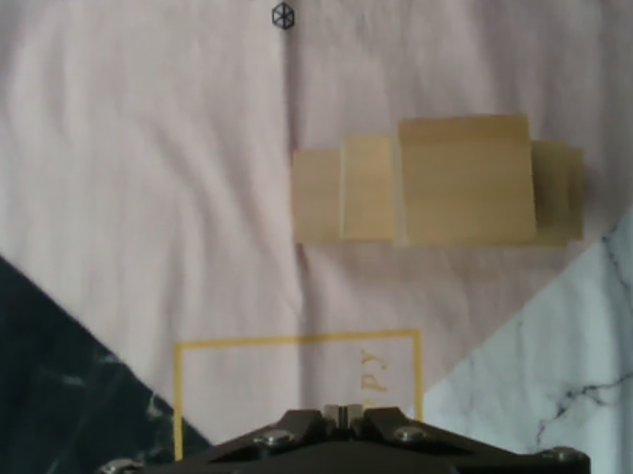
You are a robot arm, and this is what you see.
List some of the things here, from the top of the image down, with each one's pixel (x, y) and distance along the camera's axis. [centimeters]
1. tan wooden block: [550, 158]; 37.9 cm
2. tan wooden block: [576, 163]; 44.1 cm
3. tan wooden block: [314, 174]; 43.4 cm
4. tan wooden block: [463, 182]; 32.3 cm
5. tan wooden block: [367, 212]; 38.7 cm

